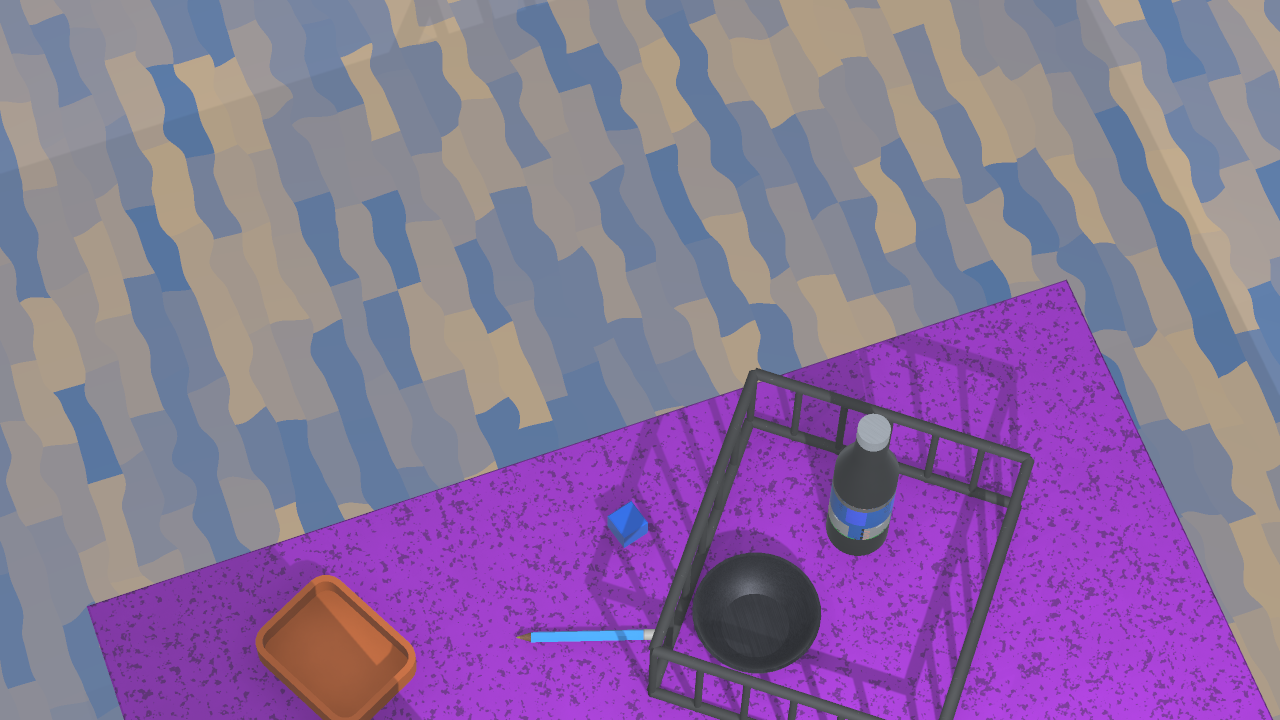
1. Please report the distance between the lens and the pencil at pixel column 588, row 635. (in feet) Leave out the unit.
11.2
2. Depth of the tray at pixel column 336, row 652 from the viewer, in feet? Leave out the unit.
11.2
3. how far away is the pencil at pixel column 588, row 635 from the spot at pixel column 16, row 407
(in feet) Leave out the unit.
3.8
4. delta depth the spot at pixel column 803, row 266 vs the bowl at pixel column 756, row 612, in feet? Leave out the unit.
3.2
5. Which is nearer to us in this shot, the block at pixel column 627, row 524 or the spot at pixel column 591, row 384?
block at pixel column 627, row 524
6. How far does the camera sit from the spot at pixel column 864, row 542, in feet? Leave out the unit.
11.3
